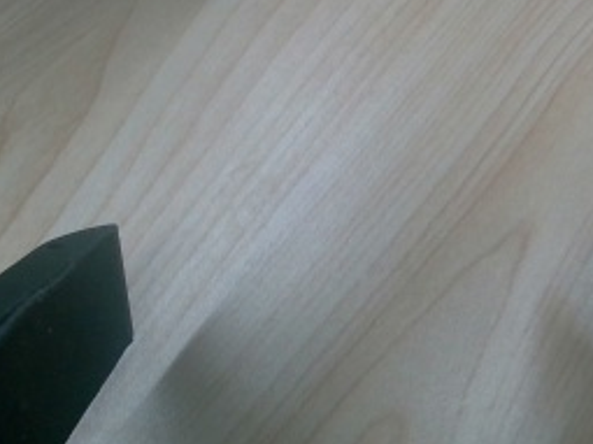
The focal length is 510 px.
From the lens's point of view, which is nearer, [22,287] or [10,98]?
[22,287]

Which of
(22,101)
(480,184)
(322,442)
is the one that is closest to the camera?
(322,442)

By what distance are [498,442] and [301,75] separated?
0.11m

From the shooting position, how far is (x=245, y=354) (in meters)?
0.12

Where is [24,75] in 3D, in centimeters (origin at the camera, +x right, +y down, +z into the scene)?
(-8.5, -4.6, 16.4)

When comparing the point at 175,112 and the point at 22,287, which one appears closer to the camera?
the point at 22,287

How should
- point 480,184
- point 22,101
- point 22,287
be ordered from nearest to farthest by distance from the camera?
point 22,287 < point 480,184 < point 22,101

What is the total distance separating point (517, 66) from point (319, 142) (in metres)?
0.06

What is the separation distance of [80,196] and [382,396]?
0.10m

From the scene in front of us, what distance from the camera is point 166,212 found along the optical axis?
0.14 meters

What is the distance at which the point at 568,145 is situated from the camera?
128 millimetres

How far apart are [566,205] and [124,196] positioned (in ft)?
0.37

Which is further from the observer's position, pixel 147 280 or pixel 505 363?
pixel 147 280

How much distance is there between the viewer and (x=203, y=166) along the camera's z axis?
0.14m

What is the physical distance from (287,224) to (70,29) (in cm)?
10.5

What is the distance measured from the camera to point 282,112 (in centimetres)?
14.5

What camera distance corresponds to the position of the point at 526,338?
10.8 centimetres

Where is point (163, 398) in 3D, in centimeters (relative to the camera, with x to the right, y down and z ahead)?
(-2.9, 4.0, 11.3)

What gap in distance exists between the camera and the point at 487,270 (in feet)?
0.38

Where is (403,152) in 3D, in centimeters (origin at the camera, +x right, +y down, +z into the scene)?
(2.8, -1.8, 13.4)

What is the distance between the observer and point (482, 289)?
0.374 feet

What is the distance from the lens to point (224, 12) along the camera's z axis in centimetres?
16.6
